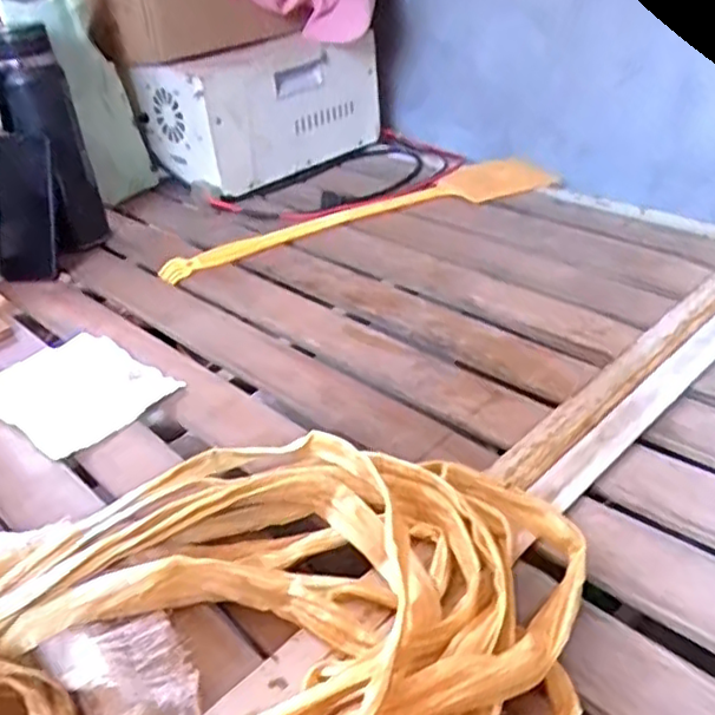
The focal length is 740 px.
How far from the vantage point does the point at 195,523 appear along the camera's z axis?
1.664 feet

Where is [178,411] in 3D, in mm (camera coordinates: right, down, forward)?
(-154, 46, 641)

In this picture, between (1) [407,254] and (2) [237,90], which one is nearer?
(1) [407,254]

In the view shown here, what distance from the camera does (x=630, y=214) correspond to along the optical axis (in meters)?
0.888

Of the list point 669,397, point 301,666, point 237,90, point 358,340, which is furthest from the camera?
point 237,90

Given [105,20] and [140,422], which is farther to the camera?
[105,20]

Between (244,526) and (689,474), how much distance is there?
1.040ft

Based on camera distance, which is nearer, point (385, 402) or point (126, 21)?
point (385, 402)

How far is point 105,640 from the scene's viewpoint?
1.444 feet

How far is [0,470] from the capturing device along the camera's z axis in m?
0.585

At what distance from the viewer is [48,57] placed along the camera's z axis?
2.859ft

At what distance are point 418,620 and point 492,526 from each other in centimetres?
8.8

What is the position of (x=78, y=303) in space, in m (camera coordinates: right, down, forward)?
(-0.302, -0.058, 0.805)

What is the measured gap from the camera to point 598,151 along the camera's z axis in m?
1.010

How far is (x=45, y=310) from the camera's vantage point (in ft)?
2.610

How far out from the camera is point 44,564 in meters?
0.474

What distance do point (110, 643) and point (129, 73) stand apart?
827mm

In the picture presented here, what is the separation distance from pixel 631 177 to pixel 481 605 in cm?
75.9

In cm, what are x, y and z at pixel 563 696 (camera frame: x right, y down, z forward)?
(10.5, 17.3, 37.8)

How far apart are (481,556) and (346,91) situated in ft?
2.683

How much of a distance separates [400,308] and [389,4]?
23.92 inches

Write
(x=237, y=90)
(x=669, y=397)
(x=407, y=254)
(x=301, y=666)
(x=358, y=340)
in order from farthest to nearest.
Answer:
(x=237, y=90)
(x=407, y=254)
(x=358, y=340)
(x=669, y=397)
(x=301, y=666)

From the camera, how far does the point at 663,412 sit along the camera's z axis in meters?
0.583
